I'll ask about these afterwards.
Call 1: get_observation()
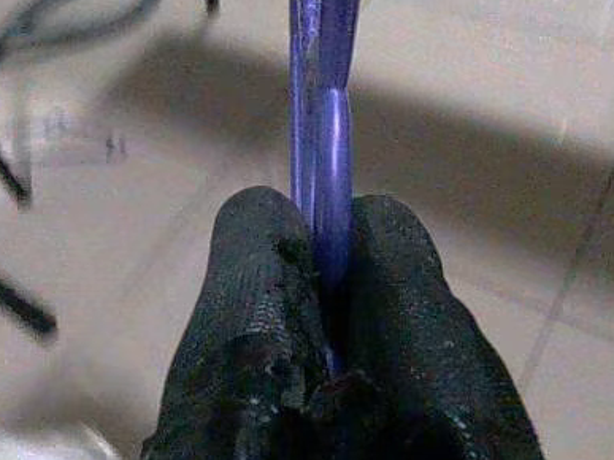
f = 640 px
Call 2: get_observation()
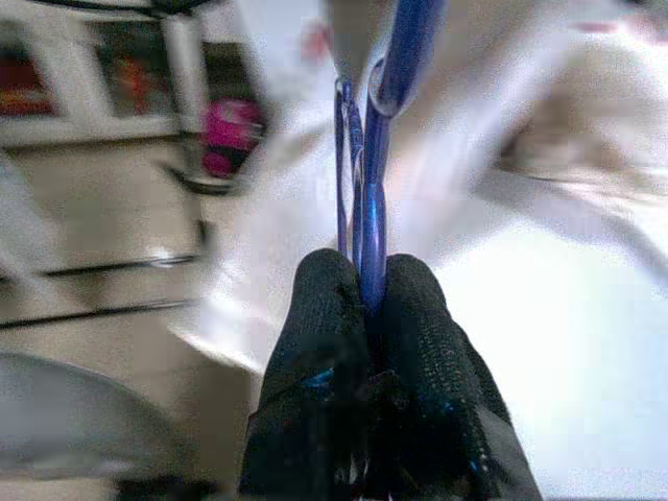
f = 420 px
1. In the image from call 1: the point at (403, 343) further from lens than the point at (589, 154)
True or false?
False.
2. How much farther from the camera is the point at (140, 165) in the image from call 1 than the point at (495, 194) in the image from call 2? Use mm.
694
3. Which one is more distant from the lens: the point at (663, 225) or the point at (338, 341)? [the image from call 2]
point at (663, 225)
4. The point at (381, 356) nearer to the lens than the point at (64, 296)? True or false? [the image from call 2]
True.
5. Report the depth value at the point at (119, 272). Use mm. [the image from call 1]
897
